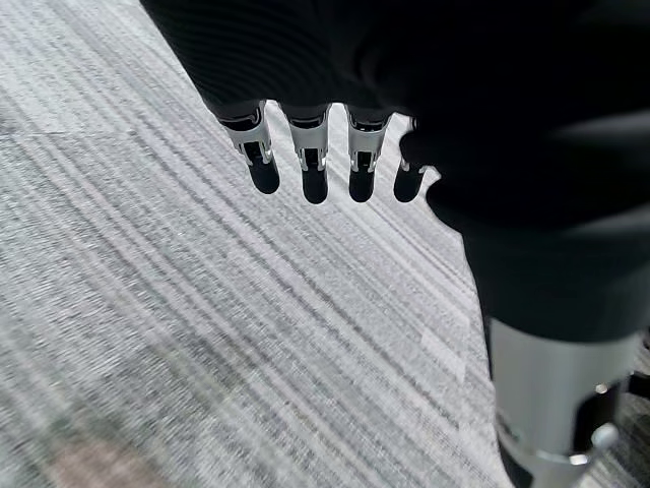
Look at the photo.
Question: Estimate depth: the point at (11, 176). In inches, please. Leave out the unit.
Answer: 9.6

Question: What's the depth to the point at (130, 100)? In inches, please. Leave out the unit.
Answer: 15.1

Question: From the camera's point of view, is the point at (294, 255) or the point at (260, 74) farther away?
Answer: point at (294, 255)

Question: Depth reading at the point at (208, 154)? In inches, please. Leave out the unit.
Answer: 15.9

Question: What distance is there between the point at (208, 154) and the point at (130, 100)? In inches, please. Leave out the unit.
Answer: 4.2

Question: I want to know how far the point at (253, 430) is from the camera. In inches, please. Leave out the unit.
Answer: 8.9

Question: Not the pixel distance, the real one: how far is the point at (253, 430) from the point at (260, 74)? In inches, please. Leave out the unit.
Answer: 8.9

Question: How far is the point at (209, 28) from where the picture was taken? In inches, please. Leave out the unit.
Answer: 2.6

